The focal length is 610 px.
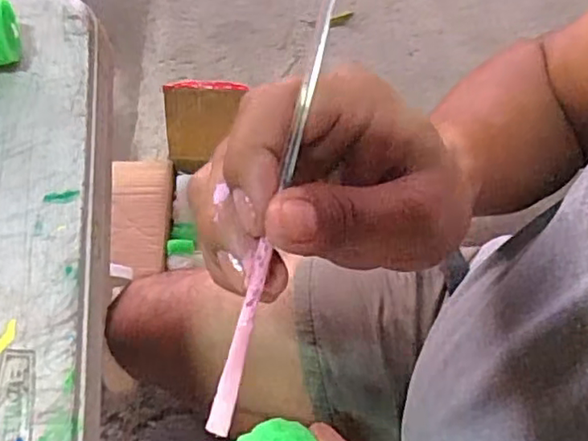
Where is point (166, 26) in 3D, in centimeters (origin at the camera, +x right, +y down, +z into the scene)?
(-31.1, -47.8, 144.0)

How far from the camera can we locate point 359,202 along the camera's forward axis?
21.6 centimetres

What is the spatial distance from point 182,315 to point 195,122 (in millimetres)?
438

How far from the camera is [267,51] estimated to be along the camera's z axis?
1.432 m

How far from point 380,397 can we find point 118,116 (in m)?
0.989

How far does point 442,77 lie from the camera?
1.406m

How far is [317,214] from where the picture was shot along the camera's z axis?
0.205 meters

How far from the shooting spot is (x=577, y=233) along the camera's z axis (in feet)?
0.934

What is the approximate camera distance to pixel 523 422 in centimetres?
30.5

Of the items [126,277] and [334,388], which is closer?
[334,388]

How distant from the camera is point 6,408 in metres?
0.283

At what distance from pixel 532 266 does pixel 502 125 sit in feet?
0.296

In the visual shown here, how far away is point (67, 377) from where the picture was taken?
0.292m

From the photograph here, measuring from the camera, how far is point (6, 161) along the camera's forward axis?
13.64 inches

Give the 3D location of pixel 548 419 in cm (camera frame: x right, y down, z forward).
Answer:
(11.7, 9.1, 28.9)

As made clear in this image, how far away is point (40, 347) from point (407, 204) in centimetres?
19.4

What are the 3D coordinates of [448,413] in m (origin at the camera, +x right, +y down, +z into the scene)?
(0.089, 0.110, 0.361)

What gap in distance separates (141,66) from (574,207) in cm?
123.6
